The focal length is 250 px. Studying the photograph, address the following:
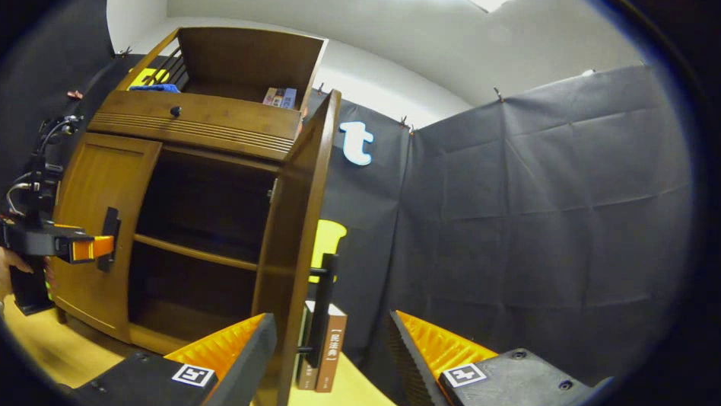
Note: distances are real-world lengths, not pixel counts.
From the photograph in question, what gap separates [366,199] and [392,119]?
2.068 feet

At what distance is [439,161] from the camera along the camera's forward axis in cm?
114.9

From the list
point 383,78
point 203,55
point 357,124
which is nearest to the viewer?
point 203,55

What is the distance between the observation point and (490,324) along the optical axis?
0.653 meters

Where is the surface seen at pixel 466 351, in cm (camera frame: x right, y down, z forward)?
(5.2, 7.6, 8.5)

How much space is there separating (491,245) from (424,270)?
13.09 inches

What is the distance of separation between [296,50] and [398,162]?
86.5 cm

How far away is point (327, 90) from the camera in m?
1.436

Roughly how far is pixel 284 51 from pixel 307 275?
2.898 ft

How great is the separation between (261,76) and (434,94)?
1738 millimetres

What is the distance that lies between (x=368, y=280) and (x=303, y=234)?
1.042m

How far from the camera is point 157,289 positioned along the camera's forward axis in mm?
579

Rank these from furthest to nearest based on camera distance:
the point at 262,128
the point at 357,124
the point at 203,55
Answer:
the point at 357,124
the point at 203,55
the point at 262,128

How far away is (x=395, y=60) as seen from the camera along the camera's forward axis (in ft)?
6.469

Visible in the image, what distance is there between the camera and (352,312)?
1.079 meters

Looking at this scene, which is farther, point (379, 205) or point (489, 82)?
point (489, 82)

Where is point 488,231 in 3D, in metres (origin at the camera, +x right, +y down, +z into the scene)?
(0.479, 0.118, 0.813)

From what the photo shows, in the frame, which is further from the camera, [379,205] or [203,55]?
[379,205]

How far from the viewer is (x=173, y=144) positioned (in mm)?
397

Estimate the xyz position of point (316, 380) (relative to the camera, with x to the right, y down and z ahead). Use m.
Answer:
(-0.093, 0.513, 0.460)

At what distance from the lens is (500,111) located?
894 millimetres

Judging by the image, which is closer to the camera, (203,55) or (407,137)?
(203,55)

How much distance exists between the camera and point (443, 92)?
2.112 metres
